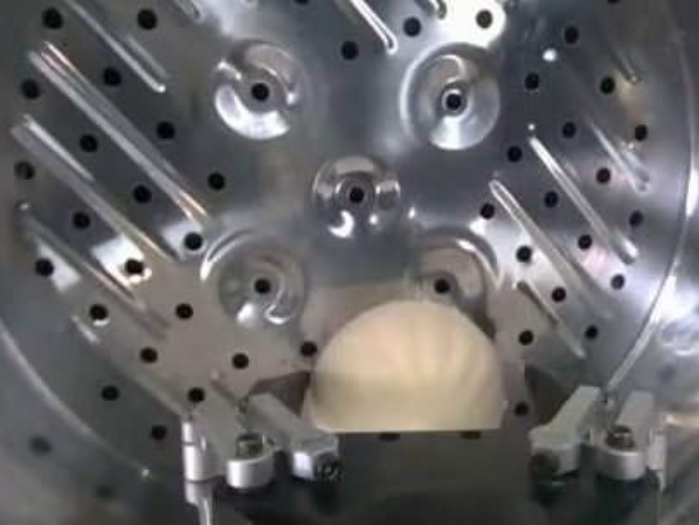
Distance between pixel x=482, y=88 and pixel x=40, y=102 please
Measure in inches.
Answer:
Straight line: 6.2 inches.
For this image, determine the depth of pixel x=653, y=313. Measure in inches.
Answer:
I'd estimate 9.3 inches.
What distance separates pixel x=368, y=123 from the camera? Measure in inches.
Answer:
That's 8.5 inches.
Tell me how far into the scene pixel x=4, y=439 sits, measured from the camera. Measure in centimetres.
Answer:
I'd say 19.3 centimetres.
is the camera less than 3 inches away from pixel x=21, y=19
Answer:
no
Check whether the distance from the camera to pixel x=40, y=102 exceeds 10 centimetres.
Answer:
yes
